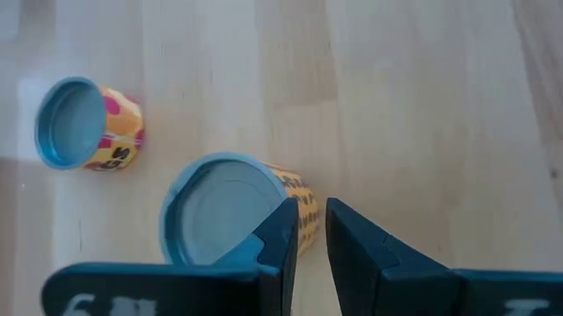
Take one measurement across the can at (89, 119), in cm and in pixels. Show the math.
Real span ≈ 5.7 cm
Edges: (87, 167), (91, 81)
Span in pixels = √((91 - 87)² + (167 - 81)²) = 86 px
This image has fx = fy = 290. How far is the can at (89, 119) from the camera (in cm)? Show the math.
Depth = focal length × real span / span in pixels = 290 × 5.7 / 86 = 19.2 cm
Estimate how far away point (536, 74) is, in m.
0.139
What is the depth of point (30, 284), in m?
0.230
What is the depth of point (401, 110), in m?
0.157
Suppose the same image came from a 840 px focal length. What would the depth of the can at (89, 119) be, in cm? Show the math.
Depth = focal length × real span / span in pixels = 840 × 5.7 / 86 = 55.7 cm
